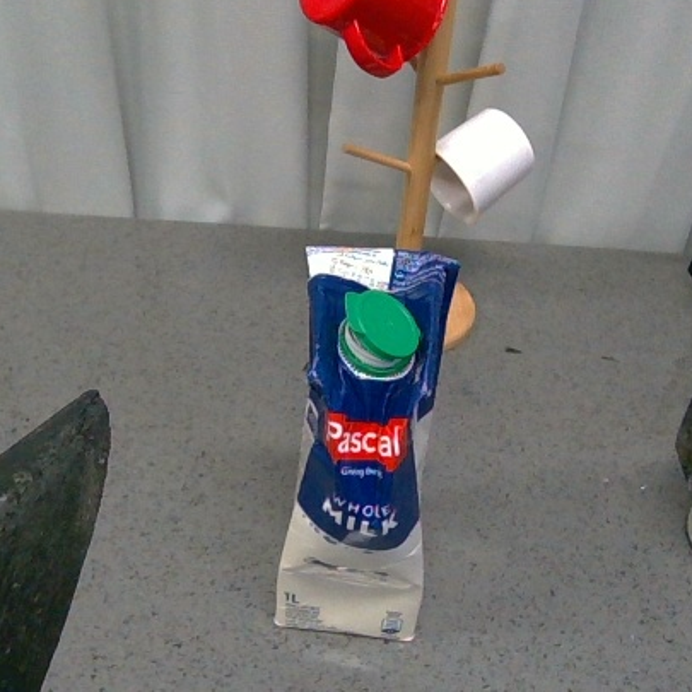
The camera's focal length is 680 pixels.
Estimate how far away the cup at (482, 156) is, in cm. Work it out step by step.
True size ≈ 9.0 cm
Edge pixels: (437, 199), (517, 125)
Apparent size = √((517 - 437)² + (199 - 125)²) = 109 px
Depth = focal length · true size / apparent size = 680 · 9.0 / 109 = 56.1 cm
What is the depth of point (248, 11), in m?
0.600
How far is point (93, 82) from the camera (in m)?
0.643
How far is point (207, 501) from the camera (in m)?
0.423
